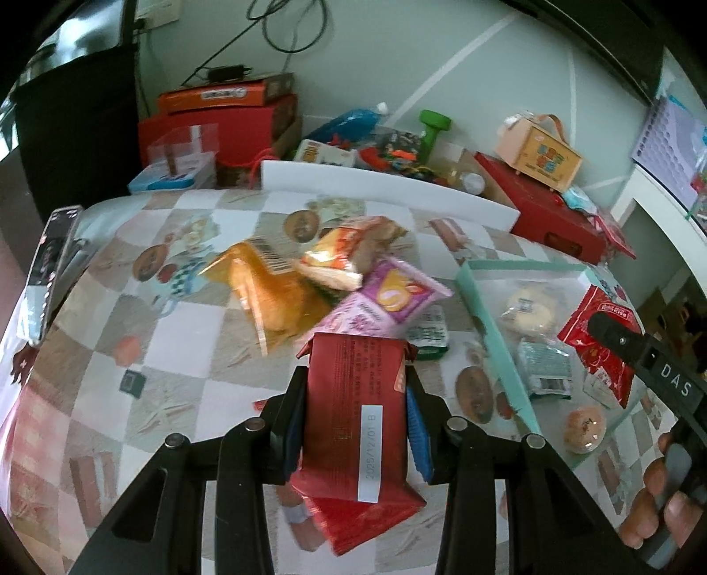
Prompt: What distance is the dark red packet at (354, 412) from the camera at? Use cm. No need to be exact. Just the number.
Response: 10

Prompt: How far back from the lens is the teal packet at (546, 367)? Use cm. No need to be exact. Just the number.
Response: 20

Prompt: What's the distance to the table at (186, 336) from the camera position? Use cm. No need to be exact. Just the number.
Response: 19

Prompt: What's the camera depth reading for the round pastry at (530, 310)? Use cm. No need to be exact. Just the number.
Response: 21

